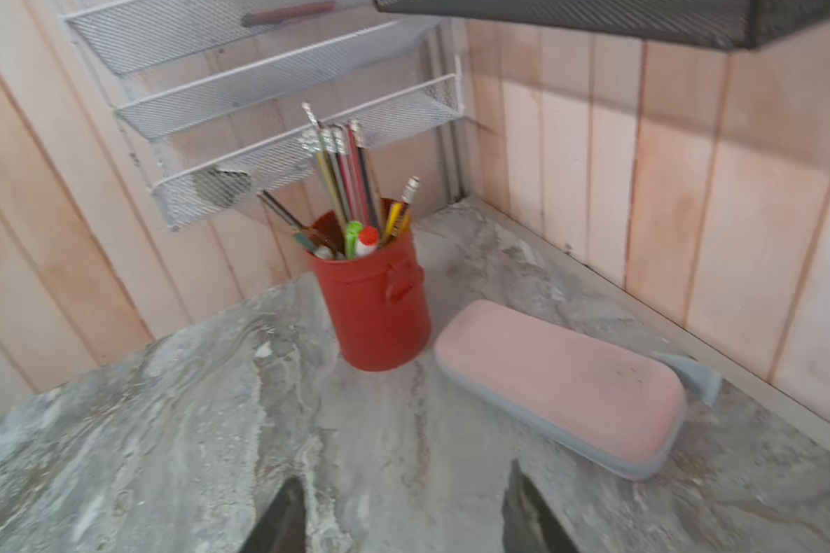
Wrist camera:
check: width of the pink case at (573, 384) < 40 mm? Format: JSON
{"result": false}
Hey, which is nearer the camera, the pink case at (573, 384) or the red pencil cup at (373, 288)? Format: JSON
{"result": "pink case"}
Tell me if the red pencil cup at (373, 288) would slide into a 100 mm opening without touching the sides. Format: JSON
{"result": true}
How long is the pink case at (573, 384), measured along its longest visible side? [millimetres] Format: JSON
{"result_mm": 172}
